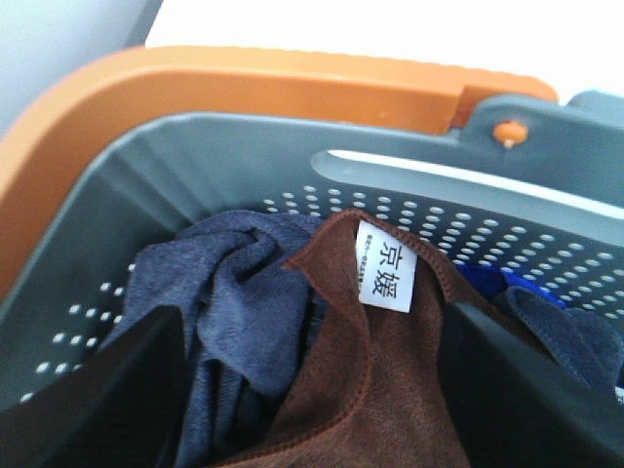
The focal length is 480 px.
Checking: how far is pixel (266, 190) from the plush brown towel at (390, 375)? 9.3 cm.
how far between pixel (15, 105) and pixel (338, 246) 24.7 cm.
camera to the perforated grey basket at (224, 166) distance pls 18.5 cm.
